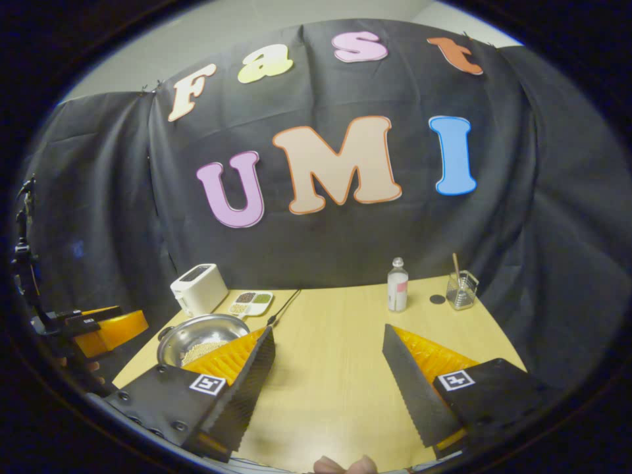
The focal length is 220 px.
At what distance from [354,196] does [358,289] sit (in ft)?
1.304

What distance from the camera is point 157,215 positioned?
0.802 metres

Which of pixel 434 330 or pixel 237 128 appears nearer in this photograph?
pixel 434 330

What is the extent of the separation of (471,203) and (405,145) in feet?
1.095

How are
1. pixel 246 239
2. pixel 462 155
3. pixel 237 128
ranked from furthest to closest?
pixel 246 239, pixel 237 128, pixel 462 155

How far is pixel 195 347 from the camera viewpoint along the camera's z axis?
0.455 meters

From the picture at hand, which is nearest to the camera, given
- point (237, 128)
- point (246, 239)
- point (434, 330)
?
point (434, 330)

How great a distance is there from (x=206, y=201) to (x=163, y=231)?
1.112 ft

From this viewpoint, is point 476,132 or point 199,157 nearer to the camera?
point 476,132

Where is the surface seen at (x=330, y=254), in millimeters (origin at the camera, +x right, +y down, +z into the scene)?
(54, 72, 764)

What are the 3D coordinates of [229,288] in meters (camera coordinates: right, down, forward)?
(-0.403, 0.268, 0.894)

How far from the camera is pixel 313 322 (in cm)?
63.1

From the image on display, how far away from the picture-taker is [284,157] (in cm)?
65.2

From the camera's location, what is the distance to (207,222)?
771mm

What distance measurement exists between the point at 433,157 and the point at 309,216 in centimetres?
48.3

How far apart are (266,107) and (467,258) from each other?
0.984 meters

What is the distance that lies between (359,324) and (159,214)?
38.70 inches

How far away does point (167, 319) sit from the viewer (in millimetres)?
771

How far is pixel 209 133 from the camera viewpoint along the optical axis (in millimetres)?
622

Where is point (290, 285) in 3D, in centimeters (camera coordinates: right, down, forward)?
(-10.6, 22.6, 84.6)

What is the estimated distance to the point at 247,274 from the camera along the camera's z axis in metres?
0.850

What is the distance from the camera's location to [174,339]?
0.440 meters

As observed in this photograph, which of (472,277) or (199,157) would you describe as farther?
(199,157)
